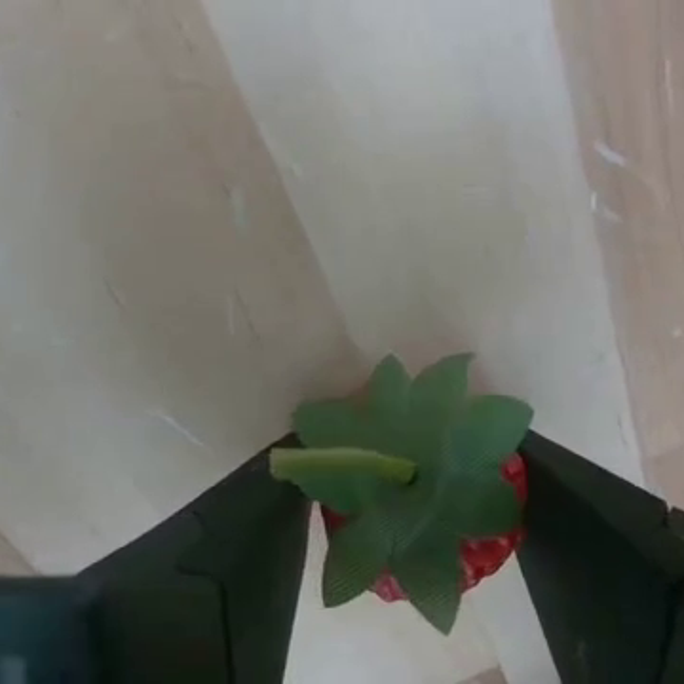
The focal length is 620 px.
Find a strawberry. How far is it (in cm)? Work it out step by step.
Position in the image: (407, 498)
Endpoints: (391, 599), (406, 373)
Apparent size = sqrt((406 - 391)**2 + (599 - 373)**2) = 226 px
Actual size ~ 3.3 cm
Distance = focal length * actual size / apparent size = 620 * 3.3 / 226 = 9.1 cm
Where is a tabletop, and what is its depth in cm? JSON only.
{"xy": [23, 285], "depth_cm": 8.8}
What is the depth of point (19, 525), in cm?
10.5
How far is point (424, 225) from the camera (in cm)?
9.5
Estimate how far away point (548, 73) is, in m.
0.089
